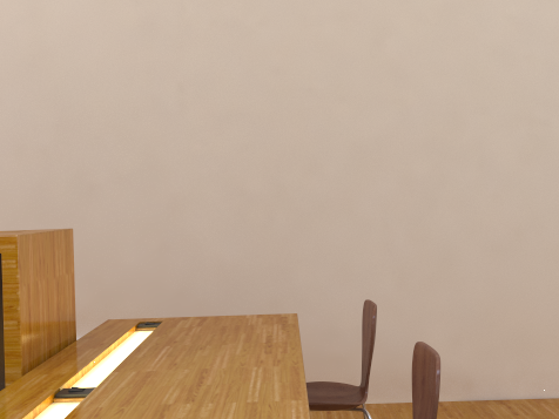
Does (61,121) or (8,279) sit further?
(61,121)

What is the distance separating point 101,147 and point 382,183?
58.1 inches

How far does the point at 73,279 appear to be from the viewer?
3624 mm

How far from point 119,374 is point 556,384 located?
3247mm

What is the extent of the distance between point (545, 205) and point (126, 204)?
2166mm

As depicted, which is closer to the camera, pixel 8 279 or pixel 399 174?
pixel 8 279

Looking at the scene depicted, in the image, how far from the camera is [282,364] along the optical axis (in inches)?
113

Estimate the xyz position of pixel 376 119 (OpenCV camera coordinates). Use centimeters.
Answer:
(50, -47, 541)

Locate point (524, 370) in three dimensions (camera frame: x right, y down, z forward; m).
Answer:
(1.25, 0.82, 5.41)

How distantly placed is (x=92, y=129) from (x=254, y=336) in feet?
7.49

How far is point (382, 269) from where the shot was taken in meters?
5.41

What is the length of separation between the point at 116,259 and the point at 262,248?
76cm

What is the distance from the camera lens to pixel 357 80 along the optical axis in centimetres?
541

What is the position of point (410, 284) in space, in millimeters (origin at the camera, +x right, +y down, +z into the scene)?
(673, 385, 5414)

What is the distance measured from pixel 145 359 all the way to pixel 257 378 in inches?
20.2

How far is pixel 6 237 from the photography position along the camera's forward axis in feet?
9.47

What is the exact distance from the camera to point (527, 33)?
540cm

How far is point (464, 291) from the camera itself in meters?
5.41

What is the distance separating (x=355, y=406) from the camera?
339 cm

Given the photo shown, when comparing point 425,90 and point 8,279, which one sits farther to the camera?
point 425,90

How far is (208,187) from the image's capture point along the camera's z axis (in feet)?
17.8
